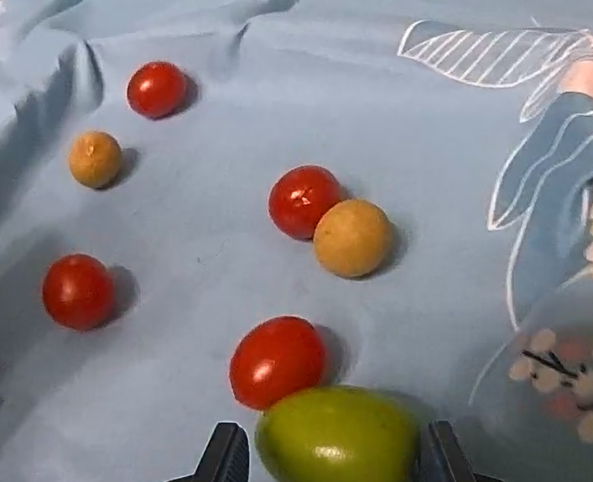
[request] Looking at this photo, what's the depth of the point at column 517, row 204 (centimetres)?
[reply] 18.4 cm
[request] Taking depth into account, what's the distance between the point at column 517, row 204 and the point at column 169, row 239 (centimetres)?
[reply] 13.8 cm
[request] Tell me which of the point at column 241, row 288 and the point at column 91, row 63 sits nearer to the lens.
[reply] The point at column 241, row 288
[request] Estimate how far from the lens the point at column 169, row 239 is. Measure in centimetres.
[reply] 20.6 cm
